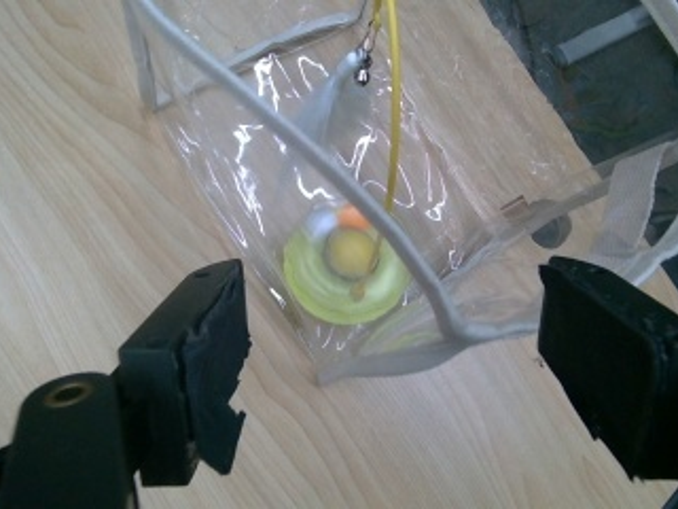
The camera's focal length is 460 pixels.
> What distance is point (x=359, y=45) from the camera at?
0.40 m
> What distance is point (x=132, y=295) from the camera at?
0.32 m
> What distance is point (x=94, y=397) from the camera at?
0.06 m
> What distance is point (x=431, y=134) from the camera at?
0.40 m
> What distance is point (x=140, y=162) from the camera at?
0.34 m
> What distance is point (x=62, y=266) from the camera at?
0.31 m
